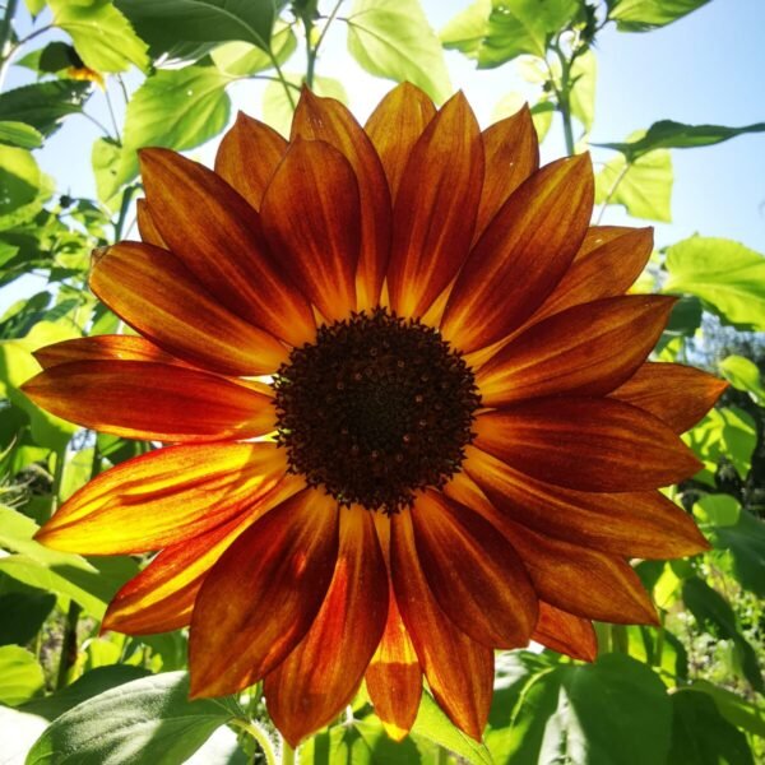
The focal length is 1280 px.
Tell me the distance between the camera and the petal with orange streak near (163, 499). 27.2 cm.
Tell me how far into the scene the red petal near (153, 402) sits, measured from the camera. 27.2 cm.
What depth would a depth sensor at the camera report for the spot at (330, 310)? 31.2 cm.
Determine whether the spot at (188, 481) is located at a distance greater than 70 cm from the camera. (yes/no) No.
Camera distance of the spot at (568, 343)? 28.0 cm.
